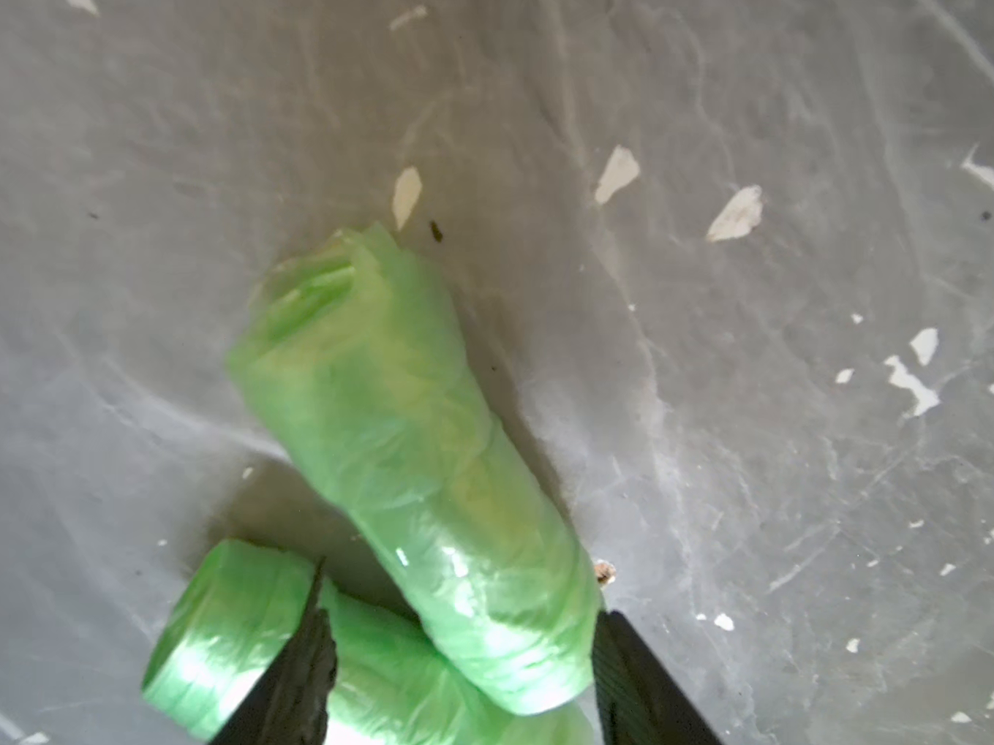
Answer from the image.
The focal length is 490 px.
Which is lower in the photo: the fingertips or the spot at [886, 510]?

The fingertips.

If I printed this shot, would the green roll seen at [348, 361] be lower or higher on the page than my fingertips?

Higher.

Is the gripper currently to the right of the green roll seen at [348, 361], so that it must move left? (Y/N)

Y.

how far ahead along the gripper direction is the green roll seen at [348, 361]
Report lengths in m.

Approx. 0.007 m.

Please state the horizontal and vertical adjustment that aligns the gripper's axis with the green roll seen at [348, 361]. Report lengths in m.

0.017 m to the left, 0.053 m up.

